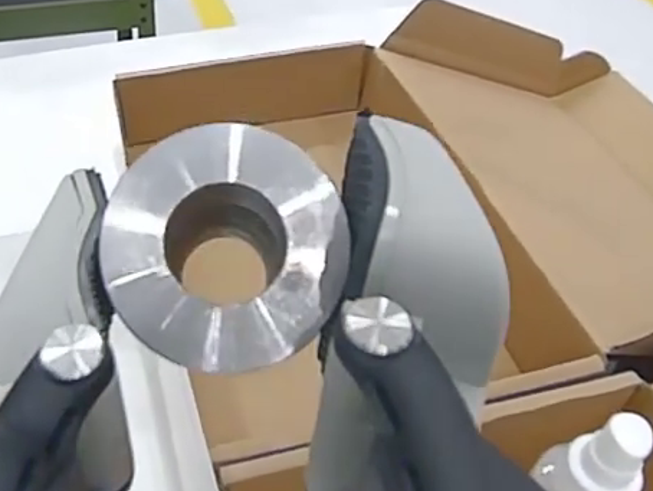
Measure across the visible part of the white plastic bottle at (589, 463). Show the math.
Real span ≈ 3.5 cm
Endpoints: (546, 455), (643, 475)
Span in the image = sqrt((643 - 546)^2 + (475 - 455)^2) = 99 px
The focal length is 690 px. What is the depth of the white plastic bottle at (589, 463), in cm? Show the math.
Distance from the camera = focal length * real span / span in the image = 690 * 3.5 / 99 = 24.4 cm
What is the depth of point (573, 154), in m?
0.537
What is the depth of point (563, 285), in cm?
37.3
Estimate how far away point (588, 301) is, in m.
0.369
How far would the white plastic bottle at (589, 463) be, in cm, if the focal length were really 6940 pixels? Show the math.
Distance from the camera = focal length * real span / span in the image = 6940 * 3.5 / 99 = 245.4 cm
